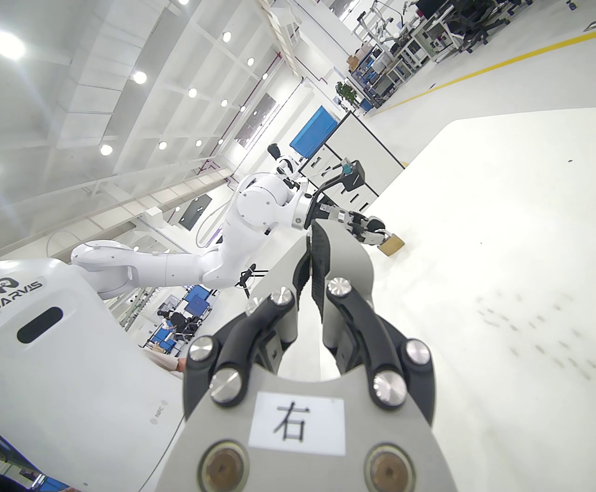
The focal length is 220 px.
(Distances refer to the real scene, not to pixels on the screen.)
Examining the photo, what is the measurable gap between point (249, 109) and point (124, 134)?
3.276m

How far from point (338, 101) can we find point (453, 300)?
6.667 metres

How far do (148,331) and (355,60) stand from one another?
750.0 centimetres

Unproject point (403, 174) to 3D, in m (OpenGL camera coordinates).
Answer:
(0.294, 0.174, -0.643)

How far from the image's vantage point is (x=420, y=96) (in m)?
3.772

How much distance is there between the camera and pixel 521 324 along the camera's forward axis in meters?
0.200

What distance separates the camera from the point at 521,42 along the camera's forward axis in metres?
2.021

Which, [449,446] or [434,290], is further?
[434,290]

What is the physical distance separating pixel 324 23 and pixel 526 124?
249.69 inches

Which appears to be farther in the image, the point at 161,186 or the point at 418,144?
the point at 161,186

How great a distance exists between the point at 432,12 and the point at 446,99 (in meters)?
2.333

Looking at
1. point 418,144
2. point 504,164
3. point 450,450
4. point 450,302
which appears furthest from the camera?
point 418,144

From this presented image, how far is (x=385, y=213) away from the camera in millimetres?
594

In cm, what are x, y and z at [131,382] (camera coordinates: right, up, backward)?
(-29.3, -25.4, -34.9)

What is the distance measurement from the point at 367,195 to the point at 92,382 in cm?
220.6

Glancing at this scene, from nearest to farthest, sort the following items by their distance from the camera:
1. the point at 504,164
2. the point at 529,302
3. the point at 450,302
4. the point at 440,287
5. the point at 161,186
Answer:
the point at 529,302
the point at 450,302
the point at 440,287
the point at 504,164
the point at 161,186

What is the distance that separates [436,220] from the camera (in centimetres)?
40.4

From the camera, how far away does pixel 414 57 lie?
4.727m

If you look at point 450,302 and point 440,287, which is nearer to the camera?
point 450,302

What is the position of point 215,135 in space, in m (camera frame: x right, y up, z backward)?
(-2.387, 2.723, -6.022)

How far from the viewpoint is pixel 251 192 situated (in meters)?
0.404

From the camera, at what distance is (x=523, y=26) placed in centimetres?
219.9

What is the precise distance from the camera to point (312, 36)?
191.16 inches
